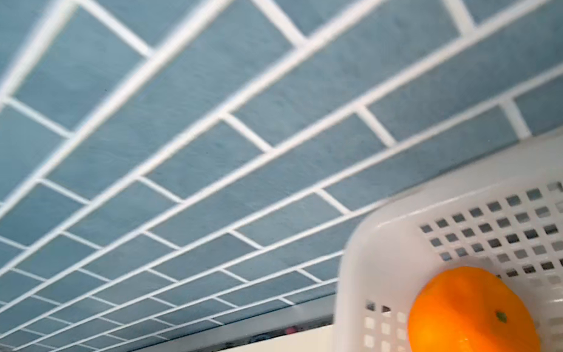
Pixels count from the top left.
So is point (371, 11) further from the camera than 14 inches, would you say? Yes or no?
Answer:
no
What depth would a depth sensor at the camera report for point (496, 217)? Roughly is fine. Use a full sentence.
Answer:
Point (496, 217) is at a depth of 9 inches.
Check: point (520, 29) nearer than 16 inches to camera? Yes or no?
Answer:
yes
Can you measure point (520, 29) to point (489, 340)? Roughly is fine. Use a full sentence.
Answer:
distance from point (520, 29) to point (489, 340) is roughly 6 inches
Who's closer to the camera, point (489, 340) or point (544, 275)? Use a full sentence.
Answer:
Weighing point (489, 340) against point (544, 275) for camera distance, the nearer is point (489, 340).
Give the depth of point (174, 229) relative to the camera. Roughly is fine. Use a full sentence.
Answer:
The picture puts point (174, 229) at a depth of 13 inches.
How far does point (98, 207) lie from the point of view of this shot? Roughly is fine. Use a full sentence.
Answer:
In camera coordinates, point (98, 207) has a depth of 13 inches.
